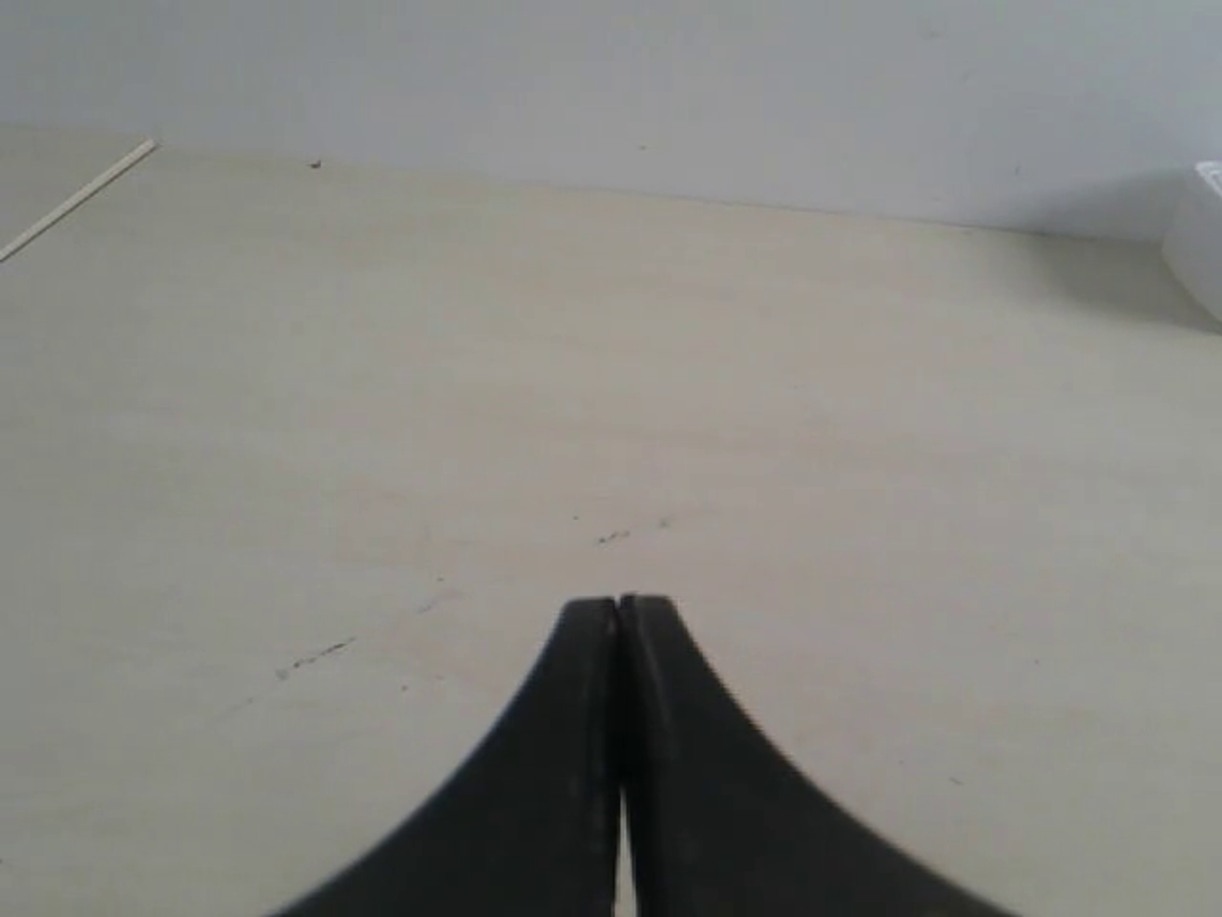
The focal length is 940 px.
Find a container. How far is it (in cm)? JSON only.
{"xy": [1201, 230], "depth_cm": 59.3}
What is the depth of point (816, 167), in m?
0.651
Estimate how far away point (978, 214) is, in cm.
66.2
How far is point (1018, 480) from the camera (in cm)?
43.4
